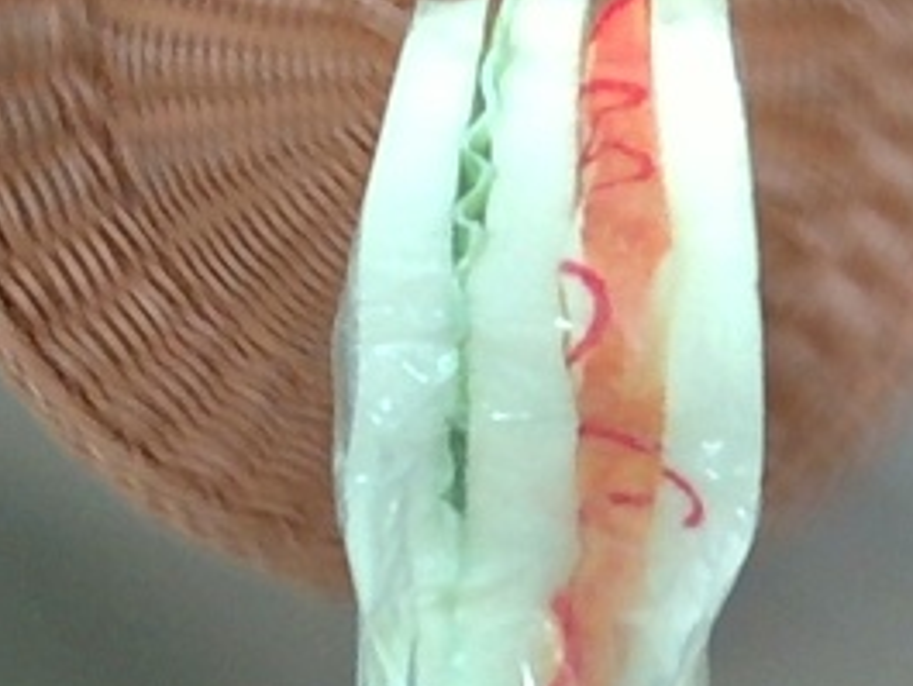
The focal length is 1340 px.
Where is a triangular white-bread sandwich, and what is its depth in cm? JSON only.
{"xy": [549, 311], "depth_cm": 15.5}
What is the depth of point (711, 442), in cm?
14.8
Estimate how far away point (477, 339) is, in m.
0.154
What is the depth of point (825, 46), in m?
0.363
